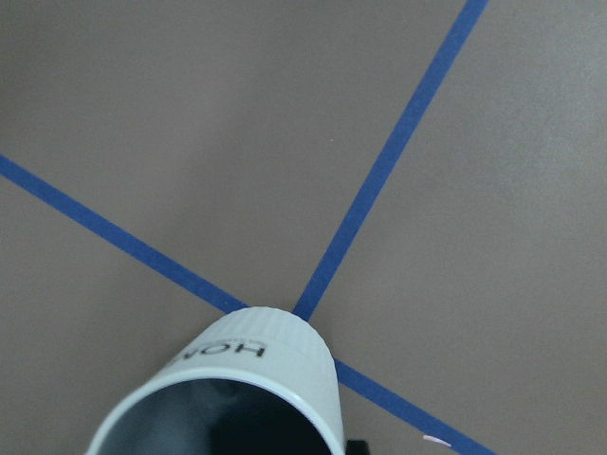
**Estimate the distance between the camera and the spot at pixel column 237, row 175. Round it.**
approx. 24 cm

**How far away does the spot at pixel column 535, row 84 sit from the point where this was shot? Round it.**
approx. 23 cm

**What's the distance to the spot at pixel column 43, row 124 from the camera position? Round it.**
approx. 24 cm

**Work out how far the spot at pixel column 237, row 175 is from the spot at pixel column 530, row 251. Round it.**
approx. 16 cm

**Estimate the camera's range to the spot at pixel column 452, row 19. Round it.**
approx. 23 cm

